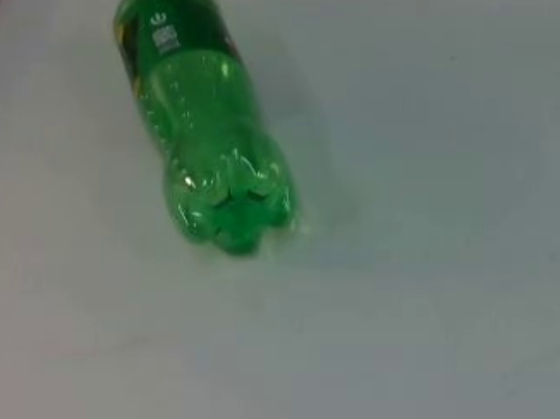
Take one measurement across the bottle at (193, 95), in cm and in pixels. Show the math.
Real size ≈ 5.8 cm
Edges: (142, 117), (247, 73)
Size in pixels = √((247 − 142)² + (117 − 73)²) = 114 px
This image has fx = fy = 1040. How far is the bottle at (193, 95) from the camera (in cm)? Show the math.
Depth = focal length × real size ÷ size in pixels = 1040 × 5.8 ÷ 114 = 52.9 cm
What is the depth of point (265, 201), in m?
0.510
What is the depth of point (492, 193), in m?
0.553
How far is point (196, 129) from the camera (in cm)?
51.4
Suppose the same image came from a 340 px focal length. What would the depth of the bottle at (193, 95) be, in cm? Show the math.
Depth = focal length × real size ÷ size in pixels = 340 × 5.8 ÷ 114 = 17.3 cm
